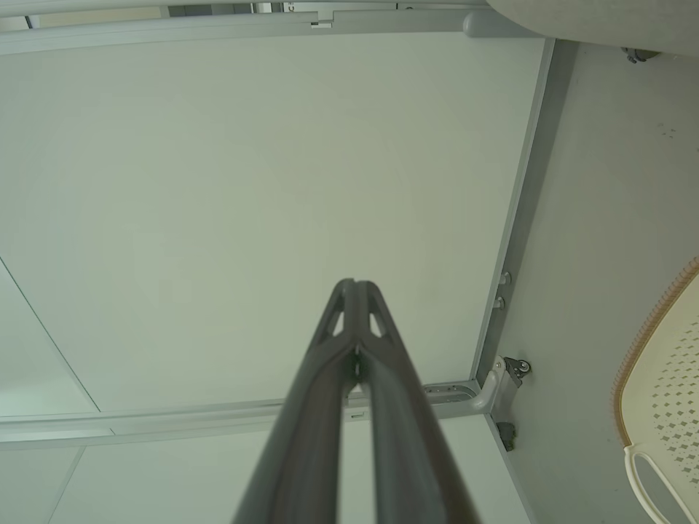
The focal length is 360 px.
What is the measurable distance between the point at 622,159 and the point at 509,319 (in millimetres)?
539

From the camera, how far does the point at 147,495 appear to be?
2.905 ft

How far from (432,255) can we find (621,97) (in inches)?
18.15

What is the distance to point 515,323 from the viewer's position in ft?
3.19

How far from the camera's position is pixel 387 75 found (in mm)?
657

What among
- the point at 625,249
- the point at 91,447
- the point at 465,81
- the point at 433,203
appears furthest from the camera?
the point at 91,447

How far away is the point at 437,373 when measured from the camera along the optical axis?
110.7 centimetres

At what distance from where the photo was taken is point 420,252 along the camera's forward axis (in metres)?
0.87

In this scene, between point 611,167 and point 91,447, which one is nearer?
point 611,167

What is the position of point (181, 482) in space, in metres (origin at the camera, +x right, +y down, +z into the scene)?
(-0.436, 0.573, 0.911)

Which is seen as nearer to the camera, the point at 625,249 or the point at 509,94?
the point at 625,249

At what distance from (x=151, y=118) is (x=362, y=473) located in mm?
921

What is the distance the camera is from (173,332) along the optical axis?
93.3 cm

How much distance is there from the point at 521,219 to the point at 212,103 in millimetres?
739

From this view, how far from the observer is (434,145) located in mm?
733

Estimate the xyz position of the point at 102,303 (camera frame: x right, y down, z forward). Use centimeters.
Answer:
(-61.1, 10.4, 86.6)

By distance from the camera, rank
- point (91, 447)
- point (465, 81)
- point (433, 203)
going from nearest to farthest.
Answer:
point (465, 81)
point (433, 203)
point (91, 447)

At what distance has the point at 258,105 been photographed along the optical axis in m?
0.67

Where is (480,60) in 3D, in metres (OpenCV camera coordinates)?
(0.243, -0.372, 0.656)

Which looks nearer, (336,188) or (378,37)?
(378,37)

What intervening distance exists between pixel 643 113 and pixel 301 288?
735 mm

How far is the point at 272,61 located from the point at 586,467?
1013 mm

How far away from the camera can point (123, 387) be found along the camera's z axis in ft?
3.37
